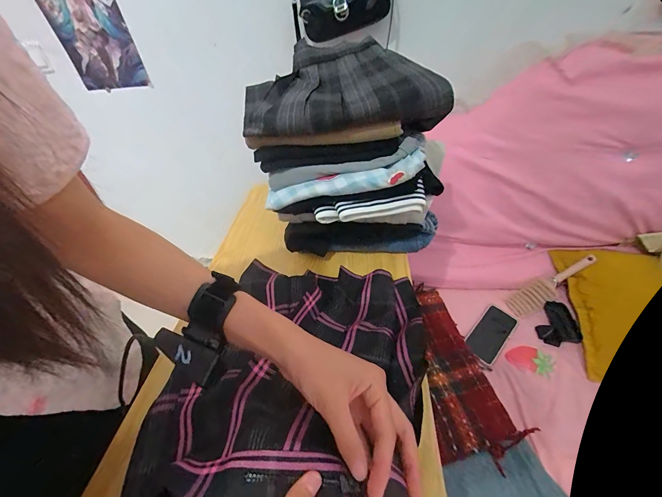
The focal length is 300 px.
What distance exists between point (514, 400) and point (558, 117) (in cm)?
63.4

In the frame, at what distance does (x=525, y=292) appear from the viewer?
0.821 metres

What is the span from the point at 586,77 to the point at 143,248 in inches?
34.84

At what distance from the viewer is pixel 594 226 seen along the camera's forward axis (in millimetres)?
780

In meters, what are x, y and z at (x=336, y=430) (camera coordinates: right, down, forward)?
(0.004, 0.140, 0.234)

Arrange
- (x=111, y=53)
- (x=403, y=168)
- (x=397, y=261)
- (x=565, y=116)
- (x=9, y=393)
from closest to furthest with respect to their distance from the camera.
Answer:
(x=9, y=393), (x=403, y=168), (x=397, y=261), (x=565, y=116), (x=111, y=53)

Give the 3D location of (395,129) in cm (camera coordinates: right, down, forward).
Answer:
(9.1, -16.9, 43.1)

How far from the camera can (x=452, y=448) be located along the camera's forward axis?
0.567m

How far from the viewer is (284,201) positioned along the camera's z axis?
0.489 meters

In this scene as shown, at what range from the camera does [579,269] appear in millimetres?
784

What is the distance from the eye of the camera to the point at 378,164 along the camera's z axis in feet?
1.517

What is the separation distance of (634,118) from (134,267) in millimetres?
955

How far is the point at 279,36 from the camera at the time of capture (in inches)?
35.59

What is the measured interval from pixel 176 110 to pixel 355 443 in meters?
1.246

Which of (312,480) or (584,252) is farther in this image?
(584,252)

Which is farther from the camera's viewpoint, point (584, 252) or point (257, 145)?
point (584, 252)

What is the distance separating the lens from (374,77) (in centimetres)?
45.3

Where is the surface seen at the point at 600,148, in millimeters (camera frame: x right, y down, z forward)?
(614, -228, 692)

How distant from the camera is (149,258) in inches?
12.15

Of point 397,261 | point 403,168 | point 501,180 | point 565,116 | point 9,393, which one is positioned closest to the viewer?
point 9,393

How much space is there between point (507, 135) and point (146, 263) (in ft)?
2.568

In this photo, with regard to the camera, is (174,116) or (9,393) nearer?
(9,393)

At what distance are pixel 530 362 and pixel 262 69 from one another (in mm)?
1123
